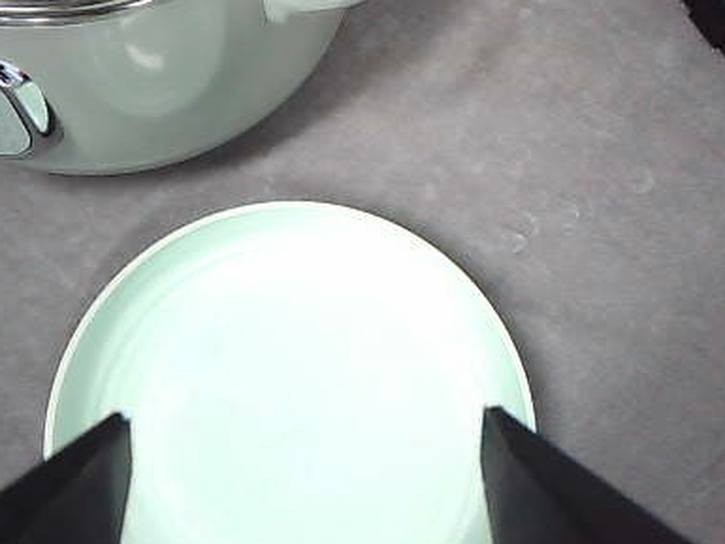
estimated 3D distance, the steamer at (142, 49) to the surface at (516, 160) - 20.3 centimetres
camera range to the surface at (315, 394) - 38.0 centimetres
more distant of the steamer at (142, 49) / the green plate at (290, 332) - The green plate
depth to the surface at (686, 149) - 44.1 centimetres
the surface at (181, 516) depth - 35.9 centimetres
